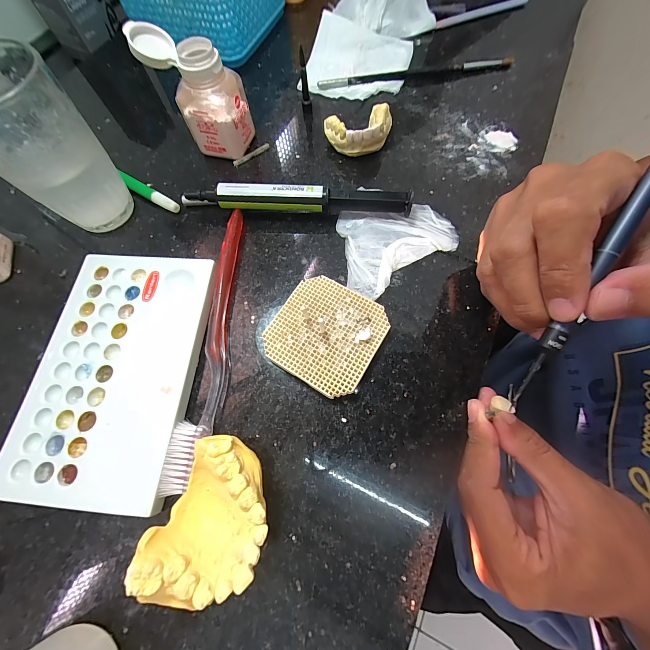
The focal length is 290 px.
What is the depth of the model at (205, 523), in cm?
14.0
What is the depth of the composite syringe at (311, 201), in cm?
21.7
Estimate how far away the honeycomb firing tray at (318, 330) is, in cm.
18.5
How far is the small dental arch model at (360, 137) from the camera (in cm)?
24.1
